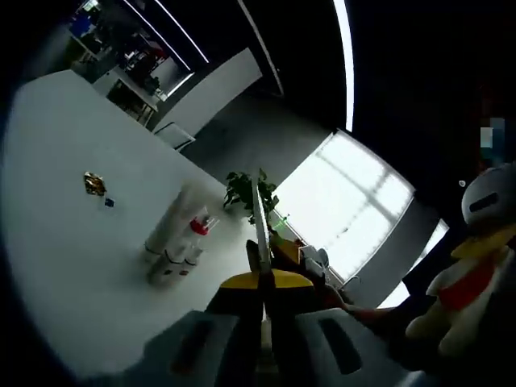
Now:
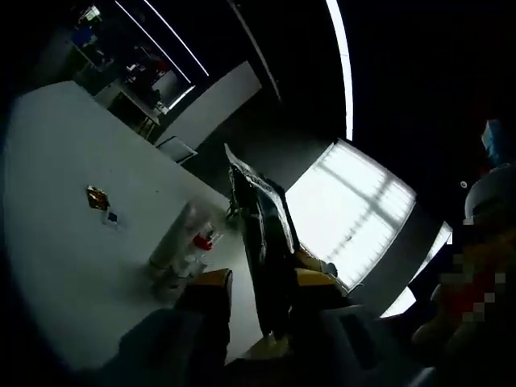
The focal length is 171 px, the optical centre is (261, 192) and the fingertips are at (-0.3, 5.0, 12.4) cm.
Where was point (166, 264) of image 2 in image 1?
[161, 250]
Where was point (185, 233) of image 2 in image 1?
[181, 218]
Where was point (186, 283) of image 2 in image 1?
[181, 269]
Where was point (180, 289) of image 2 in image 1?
[174, 275]
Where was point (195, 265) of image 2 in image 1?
[191, 250]
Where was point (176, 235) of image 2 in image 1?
[171, 220]
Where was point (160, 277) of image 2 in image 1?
[155, 263]
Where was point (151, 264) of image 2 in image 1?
[147, 250]
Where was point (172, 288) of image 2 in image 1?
[166, 273]
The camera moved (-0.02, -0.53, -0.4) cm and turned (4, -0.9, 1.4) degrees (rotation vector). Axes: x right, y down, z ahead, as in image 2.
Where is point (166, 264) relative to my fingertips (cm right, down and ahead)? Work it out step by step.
Match in image 1: (161, 250)
Lens distortion: too large to triangulate
Estimated depth ≈ 26.3 cm
Right of the camera ≈ -17.9 cm
Down from the camera ≈ 13.5 cm
From the fingertips = (right, down, depth) - fingertips = (-17.9, 13.5, 26.3) - (-0.3, 5.0, 12.4) = (-17.6, 8.5, 13.9) cm
Would closing now pinch that exact spot? no
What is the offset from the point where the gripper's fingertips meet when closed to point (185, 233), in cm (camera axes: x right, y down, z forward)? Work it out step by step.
Match in image 1: (181, 218)
Lens distortion: small
With the camera's turn undone = (181, 218) rotated by (-4, 0.9, -1.4) degrees = (184, 232)
Disparity in x = 184 - 185 = -1 px, too small to triangulate
Estimated depth ≈ 26.5 cm
Right of the camera ≈ -12.9 cm
Down from the camera ≈ 6.9 cm
From the fingertips = (right, down, depth) - fingertips = (-12.9, 6.9, 26.5) - (-0.3, 5.0, 12.4) = (-12.6, 1.9, 14.1) cm
Would closing now pinch that exact spot? no
